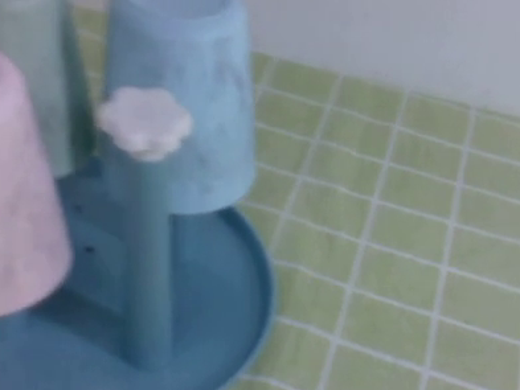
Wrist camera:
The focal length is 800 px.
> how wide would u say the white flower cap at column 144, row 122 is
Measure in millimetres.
I'd say 32 mm.
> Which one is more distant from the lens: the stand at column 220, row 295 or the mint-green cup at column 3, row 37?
I'd go with the stand.
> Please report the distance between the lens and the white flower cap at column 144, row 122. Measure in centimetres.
That's 28.3 cm.
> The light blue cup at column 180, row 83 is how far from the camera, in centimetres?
About 32.9 cm from the camera.
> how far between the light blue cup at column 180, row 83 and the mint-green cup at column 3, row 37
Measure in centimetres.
It comes to 7.2 cm.
